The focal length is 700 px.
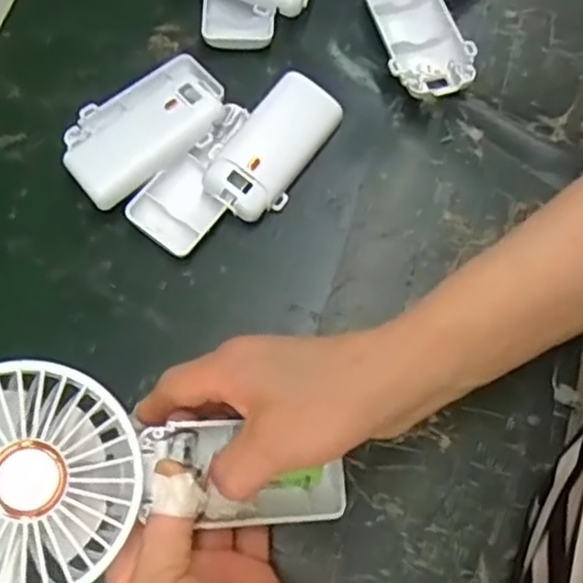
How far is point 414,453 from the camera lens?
361 mm

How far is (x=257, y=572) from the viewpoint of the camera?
302mm

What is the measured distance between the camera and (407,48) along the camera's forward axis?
1.412 feet

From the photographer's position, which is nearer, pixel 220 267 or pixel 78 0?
pixel 220 267

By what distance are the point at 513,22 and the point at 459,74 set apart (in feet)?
0.234

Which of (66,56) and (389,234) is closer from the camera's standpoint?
(389,234)

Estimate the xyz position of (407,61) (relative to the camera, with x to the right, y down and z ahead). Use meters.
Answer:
(0.072, -0.143, 0.432)

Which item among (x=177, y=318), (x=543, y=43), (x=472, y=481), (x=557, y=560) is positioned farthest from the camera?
(x=543, y=43)

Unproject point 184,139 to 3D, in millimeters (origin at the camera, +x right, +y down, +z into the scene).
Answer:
(-62, -88, 401)

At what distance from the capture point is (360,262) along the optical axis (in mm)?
393

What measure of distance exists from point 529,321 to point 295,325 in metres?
0.133

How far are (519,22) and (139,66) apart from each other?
0.806 ft

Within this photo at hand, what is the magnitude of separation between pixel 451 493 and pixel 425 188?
172 millimetres

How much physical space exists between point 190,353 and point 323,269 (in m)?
0.087

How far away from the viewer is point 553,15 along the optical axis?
17.34 inches

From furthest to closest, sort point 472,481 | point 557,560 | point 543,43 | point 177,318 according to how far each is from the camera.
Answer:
point 543,43 > point 177,318 > point 472,481 > point 557,560

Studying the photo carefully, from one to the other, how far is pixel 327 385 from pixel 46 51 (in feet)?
1.052

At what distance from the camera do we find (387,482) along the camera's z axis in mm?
356

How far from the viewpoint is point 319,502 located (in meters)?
0.316

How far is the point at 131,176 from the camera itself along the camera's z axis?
1.303ft

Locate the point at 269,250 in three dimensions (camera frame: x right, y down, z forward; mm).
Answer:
(-12, -23, 398)

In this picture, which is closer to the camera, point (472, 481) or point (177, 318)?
point (472, 481)

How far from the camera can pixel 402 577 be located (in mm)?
342
